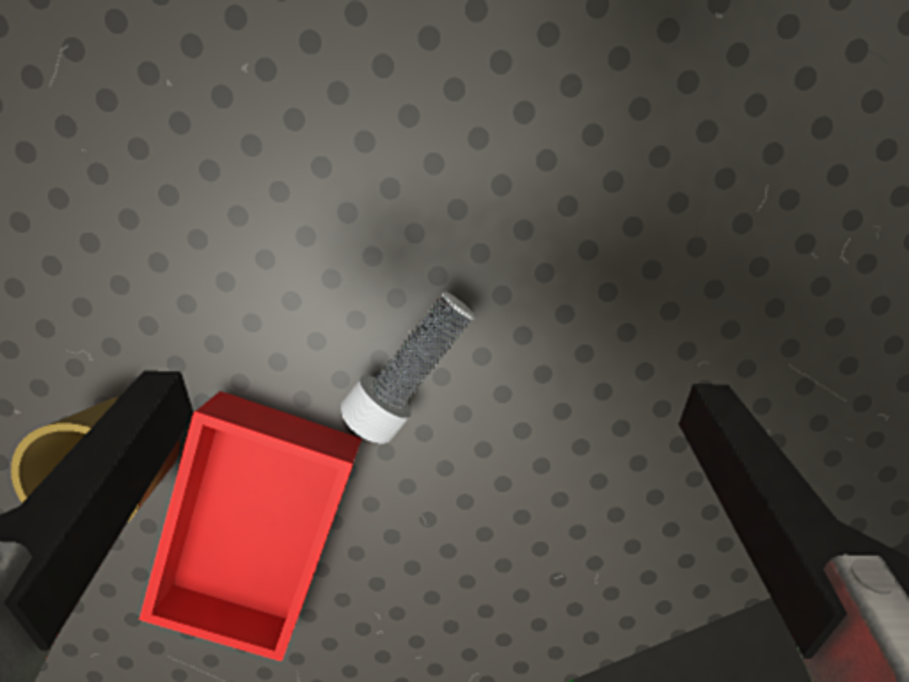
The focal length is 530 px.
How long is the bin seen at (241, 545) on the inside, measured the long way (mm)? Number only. 93
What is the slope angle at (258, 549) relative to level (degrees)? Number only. 0
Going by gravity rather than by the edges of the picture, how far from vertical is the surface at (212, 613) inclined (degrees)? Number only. 0
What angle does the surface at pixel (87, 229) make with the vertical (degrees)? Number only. 90
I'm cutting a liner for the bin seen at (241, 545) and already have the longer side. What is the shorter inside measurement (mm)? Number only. 54
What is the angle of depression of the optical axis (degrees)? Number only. 75
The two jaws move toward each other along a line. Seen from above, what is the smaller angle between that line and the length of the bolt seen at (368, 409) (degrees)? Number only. 54
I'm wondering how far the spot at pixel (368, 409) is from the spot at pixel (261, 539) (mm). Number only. 91
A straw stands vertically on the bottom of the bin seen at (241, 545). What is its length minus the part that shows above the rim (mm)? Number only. 18
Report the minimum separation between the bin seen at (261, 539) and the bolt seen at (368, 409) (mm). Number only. 12
